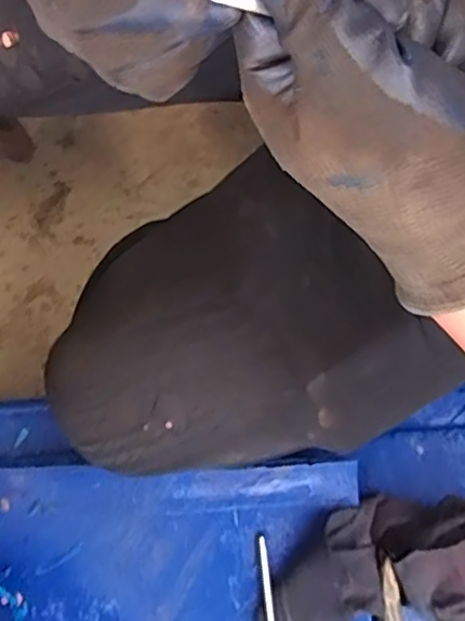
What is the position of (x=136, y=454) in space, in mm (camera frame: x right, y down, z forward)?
(-71, 97, 481)

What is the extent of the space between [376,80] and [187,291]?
0.277 m

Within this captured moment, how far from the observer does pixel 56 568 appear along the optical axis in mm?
612

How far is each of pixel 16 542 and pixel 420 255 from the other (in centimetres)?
49.5

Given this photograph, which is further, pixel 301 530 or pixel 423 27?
pixel 301 530

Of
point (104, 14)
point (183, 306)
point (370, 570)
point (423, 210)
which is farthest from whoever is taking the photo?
point (370, 570)

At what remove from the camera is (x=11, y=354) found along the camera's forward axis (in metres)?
0.811

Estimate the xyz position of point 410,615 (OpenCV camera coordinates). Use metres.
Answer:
(0.144, 0.245, 0.635)

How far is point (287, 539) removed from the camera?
2.013ft

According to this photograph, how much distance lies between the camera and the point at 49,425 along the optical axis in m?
0.616

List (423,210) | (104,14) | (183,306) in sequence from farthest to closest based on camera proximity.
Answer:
(183,306), (423,210), (104,14)

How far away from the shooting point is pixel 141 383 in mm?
463

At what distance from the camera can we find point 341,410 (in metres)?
0.461

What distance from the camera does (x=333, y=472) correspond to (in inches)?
23.86

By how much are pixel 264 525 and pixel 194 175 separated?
41.9 cm

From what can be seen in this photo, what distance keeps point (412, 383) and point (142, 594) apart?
31.6 centimetres

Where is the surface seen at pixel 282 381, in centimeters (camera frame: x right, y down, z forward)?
(3.1, 4.2, 45.2)

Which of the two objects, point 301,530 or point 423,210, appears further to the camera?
point 301,530

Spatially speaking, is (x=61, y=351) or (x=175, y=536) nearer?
(x=61, y=351)

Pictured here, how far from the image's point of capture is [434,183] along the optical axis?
0.222 meters

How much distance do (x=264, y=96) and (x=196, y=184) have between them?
0.592 metres

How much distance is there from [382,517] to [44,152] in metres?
0.558

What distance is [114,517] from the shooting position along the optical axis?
60.8 cm
